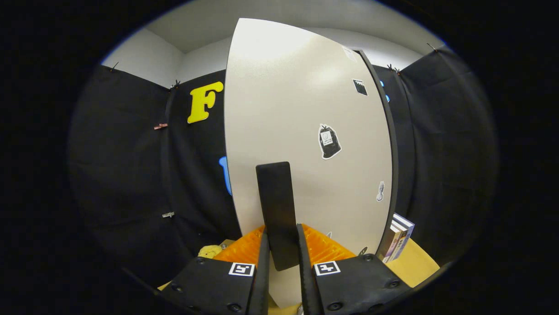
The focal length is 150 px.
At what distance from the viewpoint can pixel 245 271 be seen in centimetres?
5.7

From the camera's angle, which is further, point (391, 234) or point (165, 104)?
point (165, 104)

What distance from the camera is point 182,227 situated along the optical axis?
30.10 inches

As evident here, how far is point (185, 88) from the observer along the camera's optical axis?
2.942 ft

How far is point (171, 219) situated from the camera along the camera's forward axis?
2.451 ft

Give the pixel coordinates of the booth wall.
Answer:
(126, 174)

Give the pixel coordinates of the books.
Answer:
(399,241)

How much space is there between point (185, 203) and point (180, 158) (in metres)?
0.329

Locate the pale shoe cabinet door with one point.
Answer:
[304, 128]

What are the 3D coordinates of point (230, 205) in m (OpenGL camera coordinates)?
(-0.283, -0.307, -0.780)

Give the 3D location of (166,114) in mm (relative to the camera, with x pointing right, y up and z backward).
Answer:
(-887, 395, -874)

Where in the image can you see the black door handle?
(279,210)

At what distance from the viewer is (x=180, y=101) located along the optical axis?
0.882m

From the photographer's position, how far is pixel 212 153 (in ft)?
2.676

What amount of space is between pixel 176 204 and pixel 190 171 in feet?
0.978

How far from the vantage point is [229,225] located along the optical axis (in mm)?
781

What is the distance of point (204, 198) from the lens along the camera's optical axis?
78.0 centimetres

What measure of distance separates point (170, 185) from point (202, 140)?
0.428 meters

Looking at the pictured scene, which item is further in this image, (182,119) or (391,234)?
(182,119)

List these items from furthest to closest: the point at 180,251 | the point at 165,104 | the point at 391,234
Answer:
the point at 165,104, the point at 180,251, the point at 391,234

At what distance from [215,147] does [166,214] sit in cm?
63.7
